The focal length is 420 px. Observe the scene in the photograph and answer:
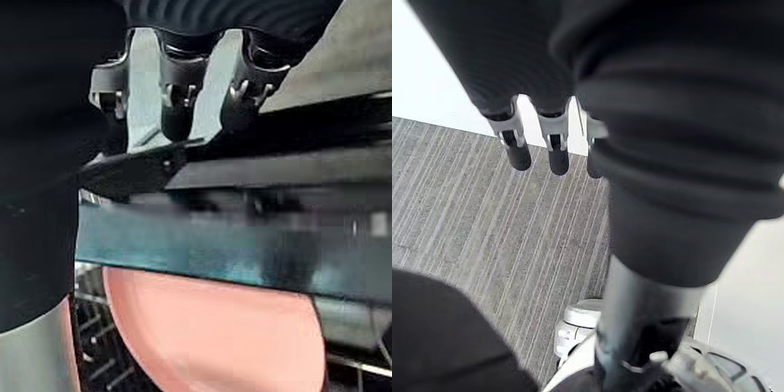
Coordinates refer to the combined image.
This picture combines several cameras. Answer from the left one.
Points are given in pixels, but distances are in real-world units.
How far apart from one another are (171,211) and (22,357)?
0.05 metres

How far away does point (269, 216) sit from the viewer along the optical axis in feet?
0.30

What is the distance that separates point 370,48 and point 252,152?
39.7 centimetres

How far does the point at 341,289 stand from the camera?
0.08 metres

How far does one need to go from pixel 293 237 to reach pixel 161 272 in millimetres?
41

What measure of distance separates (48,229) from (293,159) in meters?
0.07

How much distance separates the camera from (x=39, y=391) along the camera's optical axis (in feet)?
0.21

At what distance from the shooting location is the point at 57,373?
0.221ft

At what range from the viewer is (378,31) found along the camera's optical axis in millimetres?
485

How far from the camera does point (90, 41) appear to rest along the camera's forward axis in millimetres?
55

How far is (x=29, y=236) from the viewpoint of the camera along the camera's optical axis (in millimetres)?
58

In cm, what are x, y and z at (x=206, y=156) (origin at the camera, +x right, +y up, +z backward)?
(0.3, 1.4, -15.0)

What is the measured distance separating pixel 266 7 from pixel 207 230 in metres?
0.05

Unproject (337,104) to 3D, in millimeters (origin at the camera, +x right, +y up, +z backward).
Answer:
(58, 38, -191)

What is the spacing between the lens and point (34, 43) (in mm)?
48

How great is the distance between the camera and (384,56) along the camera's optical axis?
0.49 metres

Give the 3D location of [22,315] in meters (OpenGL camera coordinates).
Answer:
(-0.027, -0.019, -0.062)
